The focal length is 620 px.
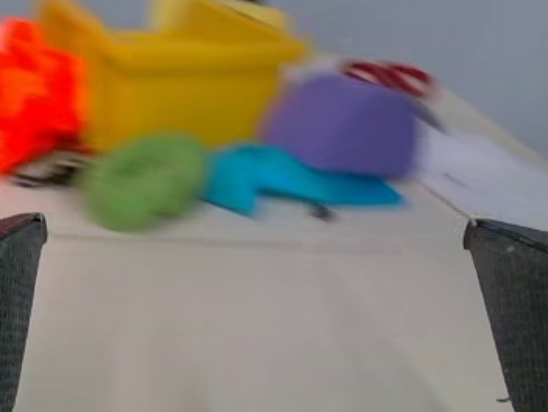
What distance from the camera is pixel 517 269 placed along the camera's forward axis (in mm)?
91

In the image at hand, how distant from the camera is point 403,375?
245 mm

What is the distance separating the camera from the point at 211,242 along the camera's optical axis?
1.028 feet

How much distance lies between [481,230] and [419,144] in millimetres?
334

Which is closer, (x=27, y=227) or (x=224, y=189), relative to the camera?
(x=27, y=227)

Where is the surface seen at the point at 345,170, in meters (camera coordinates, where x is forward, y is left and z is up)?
(0.407, -0.045, 0.023)

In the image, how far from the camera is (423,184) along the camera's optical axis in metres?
0.429

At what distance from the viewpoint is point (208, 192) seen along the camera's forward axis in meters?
0.349

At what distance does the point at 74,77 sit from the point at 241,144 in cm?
11.2

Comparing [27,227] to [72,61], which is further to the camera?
[72,61]

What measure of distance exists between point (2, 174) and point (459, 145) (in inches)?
13.75

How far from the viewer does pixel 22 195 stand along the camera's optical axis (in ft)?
1.056

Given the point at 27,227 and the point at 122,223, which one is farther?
the point at 122,223

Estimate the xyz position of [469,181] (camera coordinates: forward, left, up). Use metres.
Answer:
(0.447, -0.134, 0.017)

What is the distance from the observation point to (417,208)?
1.301ft

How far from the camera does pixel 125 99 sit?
32.8 cm

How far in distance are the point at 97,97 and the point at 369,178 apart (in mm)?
183

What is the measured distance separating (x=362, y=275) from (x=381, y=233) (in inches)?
2.04

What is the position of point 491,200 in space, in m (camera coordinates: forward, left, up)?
(0.423, -0.141, 0.004)

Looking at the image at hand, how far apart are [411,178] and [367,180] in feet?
0.131

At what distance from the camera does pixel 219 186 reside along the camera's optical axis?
1.146 feet
